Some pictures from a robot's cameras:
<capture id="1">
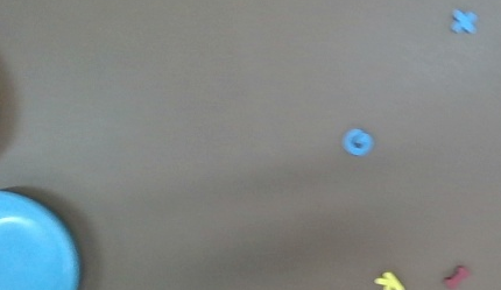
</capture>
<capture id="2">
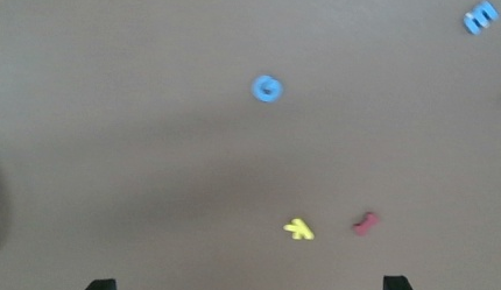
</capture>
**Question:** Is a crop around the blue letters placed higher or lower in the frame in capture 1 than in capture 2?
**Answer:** Lower.

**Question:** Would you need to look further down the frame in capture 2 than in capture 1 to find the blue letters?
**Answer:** No.

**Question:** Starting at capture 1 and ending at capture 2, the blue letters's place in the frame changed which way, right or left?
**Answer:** Left.

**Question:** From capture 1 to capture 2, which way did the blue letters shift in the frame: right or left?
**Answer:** Left.

